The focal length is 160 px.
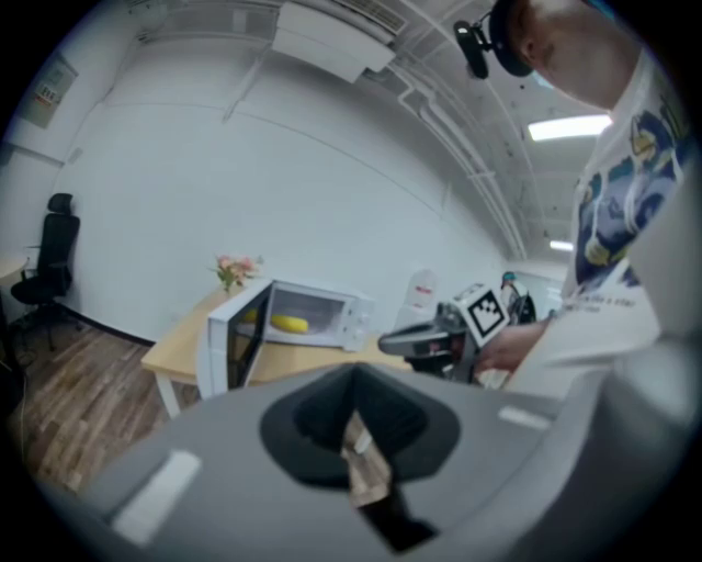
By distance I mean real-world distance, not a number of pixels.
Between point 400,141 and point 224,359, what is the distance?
2.466m

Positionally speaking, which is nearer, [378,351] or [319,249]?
[378,351]

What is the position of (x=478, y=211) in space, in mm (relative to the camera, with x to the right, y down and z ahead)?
(2519, -1390, 2705)

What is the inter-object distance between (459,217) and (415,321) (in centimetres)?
191.7

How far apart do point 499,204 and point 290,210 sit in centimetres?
335.2

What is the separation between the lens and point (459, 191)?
2310 millimetres

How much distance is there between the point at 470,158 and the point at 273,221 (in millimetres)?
2554

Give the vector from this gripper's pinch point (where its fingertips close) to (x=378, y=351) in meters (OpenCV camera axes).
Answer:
(0.120, 0.298, 0.663)

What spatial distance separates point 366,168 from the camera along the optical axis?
1492 millimetres

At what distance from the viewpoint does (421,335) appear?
0.222 m

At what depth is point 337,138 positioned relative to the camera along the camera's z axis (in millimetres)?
1297

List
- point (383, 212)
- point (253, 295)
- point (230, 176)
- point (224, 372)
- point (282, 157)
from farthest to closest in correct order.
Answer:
point (383, 212) → point (282, 157) → point (230, 176) → point (253, 295) → point (224, 372)

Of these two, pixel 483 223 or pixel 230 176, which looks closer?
pixel 230 176

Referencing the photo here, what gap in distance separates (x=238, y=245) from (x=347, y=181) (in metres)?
1.098

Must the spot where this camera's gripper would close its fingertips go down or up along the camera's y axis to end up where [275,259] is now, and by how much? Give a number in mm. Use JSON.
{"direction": "up", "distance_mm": 222}

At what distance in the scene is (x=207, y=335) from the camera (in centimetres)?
18.7

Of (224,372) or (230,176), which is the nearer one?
(224,372)

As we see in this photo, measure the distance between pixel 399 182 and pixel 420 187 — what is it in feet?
1.222

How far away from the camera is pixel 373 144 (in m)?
1.482

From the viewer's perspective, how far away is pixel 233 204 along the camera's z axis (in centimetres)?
102.6

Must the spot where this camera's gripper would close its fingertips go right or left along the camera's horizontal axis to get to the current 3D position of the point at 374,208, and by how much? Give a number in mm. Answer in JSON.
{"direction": "right", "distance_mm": 213}

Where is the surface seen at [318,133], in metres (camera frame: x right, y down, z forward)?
(-0.315, -1.356, 1.210)

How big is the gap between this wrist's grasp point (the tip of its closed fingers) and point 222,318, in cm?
20.7

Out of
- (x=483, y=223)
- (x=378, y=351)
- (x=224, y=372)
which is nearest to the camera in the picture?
(x=224, y=372)

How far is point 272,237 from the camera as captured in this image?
121.2cm

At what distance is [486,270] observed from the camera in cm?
321.2

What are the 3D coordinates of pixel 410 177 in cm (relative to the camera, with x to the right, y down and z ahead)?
(70.8, -126.7, 177.6)
